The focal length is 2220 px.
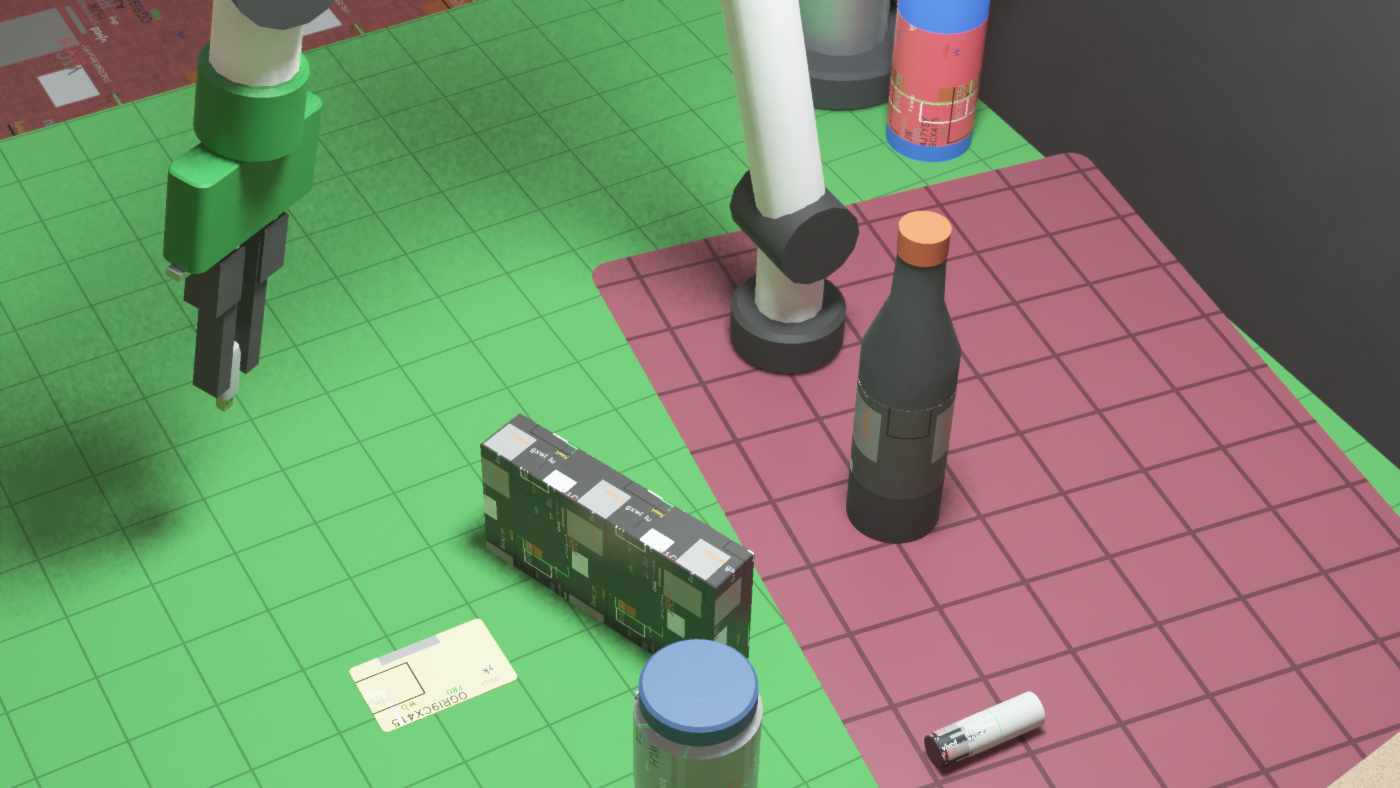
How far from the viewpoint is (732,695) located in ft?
3.68

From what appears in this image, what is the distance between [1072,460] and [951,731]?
26.4cm

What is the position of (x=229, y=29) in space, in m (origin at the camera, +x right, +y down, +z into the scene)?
(-0.235, -0.182, 1.109)

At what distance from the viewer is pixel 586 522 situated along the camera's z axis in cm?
129.6

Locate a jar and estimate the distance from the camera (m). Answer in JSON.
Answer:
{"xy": [697, 718], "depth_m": 1.110}

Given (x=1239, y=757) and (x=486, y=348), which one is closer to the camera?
(x=1239, y=757)

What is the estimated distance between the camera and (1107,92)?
2038 millimetres

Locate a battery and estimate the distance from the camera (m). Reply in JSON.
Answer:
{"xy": [984, 730], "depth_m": 1.267}

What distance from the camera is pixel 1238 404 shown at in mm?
1500

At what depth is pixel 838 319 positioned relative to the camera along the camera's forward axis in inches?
59.26

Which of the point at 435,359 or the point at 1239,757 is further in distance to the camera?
the point at 435,359

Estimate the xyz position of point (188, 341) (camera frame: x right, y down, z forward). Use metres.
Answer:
(-0.351, -0.036, 1.525)

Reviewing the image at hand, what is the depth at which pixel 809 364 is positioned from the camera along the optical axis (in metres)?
1.51

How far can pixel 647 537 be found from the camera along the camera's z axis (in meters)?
1.27

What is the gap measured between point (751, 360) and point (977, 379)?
15.5 cm

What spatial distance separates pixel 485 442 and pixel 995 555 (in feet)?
1.08

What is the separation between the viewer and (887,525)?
1.39 meters

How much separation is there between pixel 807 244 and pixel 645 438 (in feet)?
0.55

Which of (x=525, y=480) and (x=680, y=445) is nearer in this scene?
(x=525, y=480)
